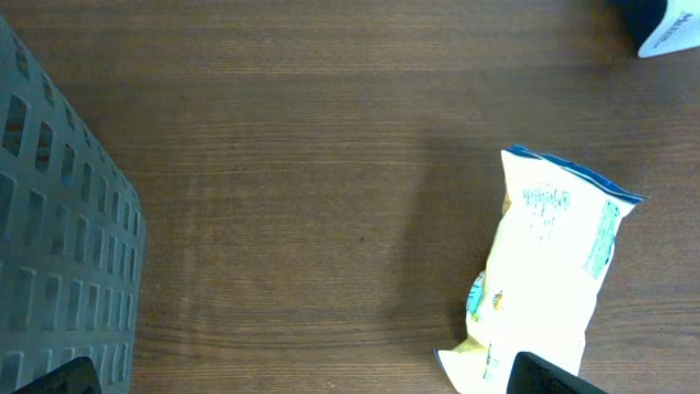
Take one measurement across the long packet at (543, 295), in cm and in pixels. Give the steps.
Physical size ≈ 9.0 cm
Opposite edges: (482, 272), (592, 314)
Apparent size = √((592 - 482)² + (314 - 272)²) = 118 px
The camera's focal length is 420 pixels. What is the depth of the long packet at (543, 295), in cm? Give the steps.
Distance = focal length × physical size / apparent size = 420 × 9.0 / 118 = 32.0 cm
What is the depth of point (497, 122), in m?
0.406
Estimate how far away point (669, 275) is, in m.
0.363
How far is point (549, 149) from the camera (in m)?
0.397
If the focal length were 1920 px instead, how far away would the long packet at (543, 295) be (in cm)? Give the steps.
Distance = focal length × physical size / apparent size = 1920 × 9.0 / 118 = 146.4 cm
